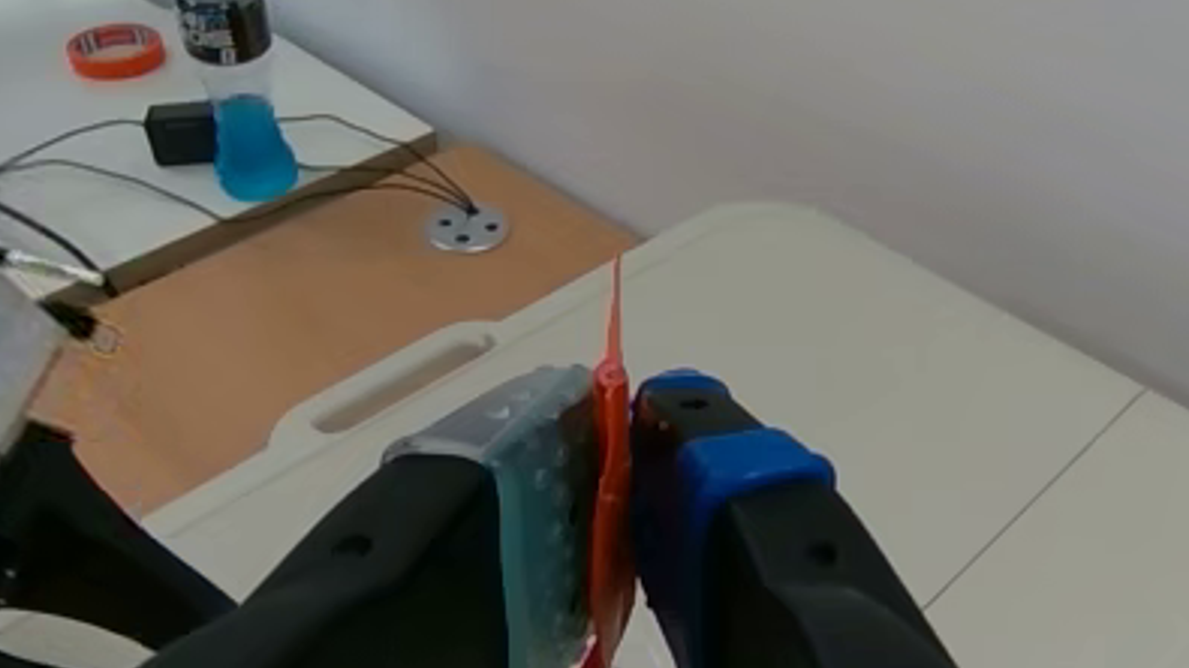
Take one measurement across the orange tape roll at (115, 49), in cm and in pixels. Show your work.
True size ≈ 9.7 cm
Opposite edges: (67, 59), (163, 45)
Apparent size = sqrt((163 - 67)^2 + (59 - 45)^2) = 97 px
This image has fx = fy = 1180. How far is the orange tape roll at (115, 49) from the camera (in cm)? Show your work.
Depth = focal length * true size / apparent size = 1180 * 9.7 / 97 = 118.0 cm
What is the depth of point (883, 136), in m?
0.826
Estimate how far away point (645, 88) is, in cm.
97.1
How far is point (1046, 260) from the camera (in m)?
0.785
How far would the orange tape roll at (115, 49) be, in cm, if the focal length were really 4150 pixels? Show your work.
Depth = focal length * true size / apparent size = 4150 * 9.7 / 97 = 415.0 cm
